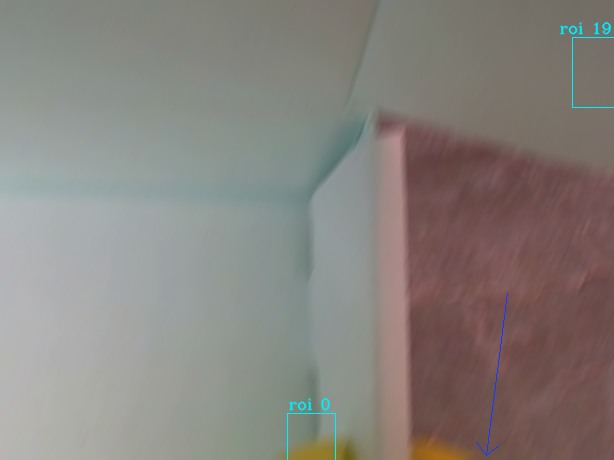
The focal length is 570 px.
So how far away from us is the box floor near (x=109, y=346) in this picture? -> The box floor near (x=109, y=346) sits about 121 mm away.
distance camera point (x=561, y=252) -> Looks like 126 mm.
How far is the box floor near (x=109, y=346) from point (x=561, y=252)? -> About 100 mm.
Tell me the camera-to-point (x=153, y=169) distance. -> Point (x=153, y=169) sits about 115 mm away.
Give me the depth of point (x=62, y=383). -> Around 120 mm.
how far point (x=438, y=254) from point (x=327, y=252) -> That's roughly 29 mm.
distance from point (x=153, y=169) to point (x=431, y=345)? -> Roughly 67 mm in a straight line.
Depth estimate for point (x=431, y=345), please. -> Its depth is about 120 mm.
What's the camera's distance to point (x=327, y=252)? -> Point (x=327, y=252) sits about 109 mm away.
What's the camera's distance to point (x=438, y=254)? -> The camera is 124 mm from point (x=438, y=254).
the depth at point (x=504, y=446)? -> Around 117 mm.
